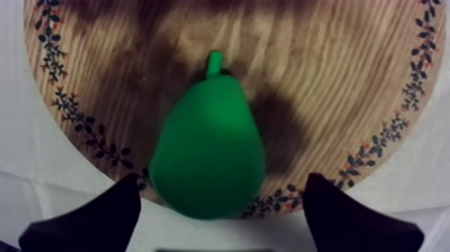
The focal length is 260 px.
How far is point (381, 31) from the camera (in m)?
0.148
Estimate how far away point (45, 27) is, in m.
0.131
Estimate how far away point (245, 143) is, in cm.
12.3
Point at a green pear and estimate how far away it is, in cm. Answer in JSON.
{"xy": [207, 154], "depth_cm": 12.0}
